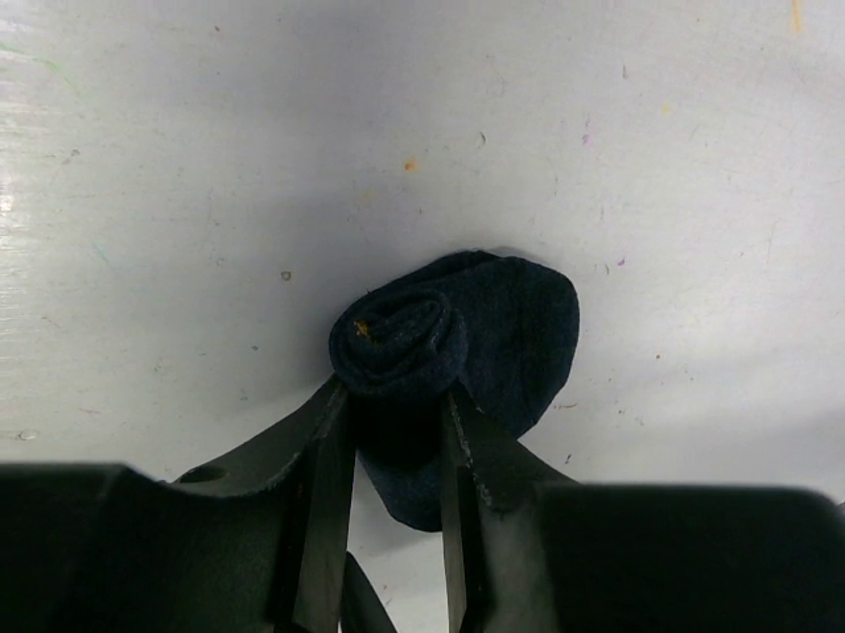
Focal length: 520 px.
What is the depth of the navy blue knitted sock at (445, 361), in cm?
15.9
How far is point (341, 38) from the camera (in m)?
0.11
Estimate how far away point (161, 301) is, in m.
0.12
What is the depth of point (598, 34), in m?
0.14
